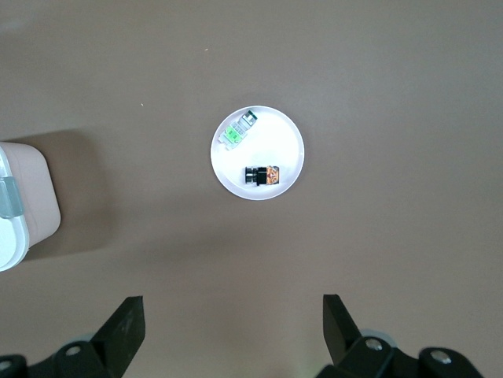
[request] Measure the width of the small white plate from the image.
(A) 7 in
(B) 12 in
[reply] (A)
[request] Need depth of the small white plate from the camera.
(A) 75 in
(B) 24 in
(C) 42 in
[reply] (B)
